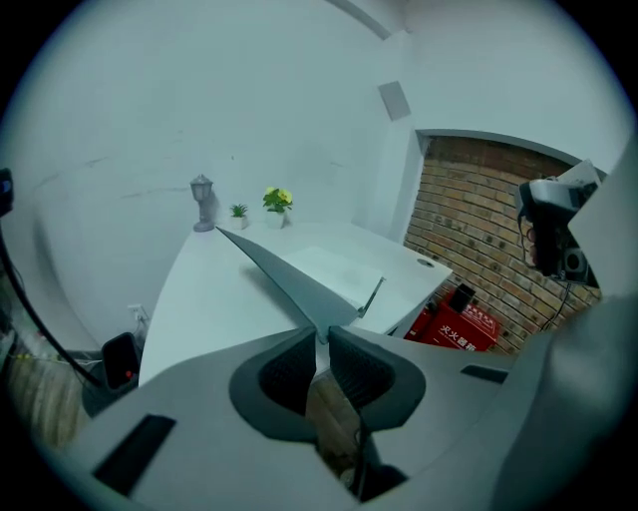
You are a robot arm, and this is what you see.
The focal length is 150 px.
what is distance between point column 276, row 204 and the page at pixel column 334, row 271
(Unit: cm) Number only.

34.4

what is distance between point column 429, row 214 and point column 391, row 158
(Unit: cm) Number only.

41.5

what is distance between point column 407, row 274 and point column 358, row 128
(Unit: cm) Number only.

75.5

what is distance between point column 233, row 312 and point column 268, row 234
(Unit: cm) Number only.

34.6

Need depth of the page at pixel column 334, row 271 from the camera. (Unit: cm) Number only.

30.8

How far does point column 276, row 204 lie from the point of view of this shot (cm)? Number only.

50.7

